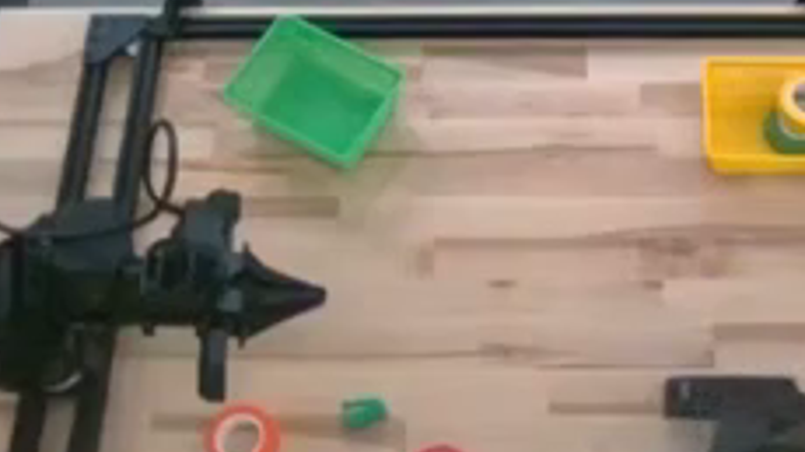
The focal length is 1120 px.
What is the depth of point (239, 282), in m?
0.942
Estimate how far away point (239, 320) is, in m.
0.902
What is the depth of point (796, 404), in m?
0.911
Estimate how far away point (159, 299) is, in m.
0.890
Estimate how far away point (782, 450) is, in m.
0.736
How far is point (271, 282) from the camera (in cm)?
93.8
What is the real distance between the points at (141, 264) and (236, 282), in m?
0.081
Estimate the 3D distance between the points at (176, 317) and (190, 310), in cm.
1.3
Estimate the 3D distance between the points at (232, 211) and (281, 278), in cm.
7.2
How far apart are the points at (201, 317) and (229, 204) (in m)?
0.105
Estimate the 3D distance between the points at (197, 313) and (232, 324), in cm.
2.9
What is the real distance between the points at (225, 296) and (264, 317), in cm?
4.5
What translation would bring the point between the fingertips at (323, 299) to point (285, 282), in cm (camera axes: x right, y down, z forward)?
-3.0, -1.6, -1.2
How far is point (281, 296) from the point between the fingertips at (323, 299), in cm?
3.9
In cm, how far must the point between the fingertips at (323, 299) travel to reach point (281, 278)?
4.0
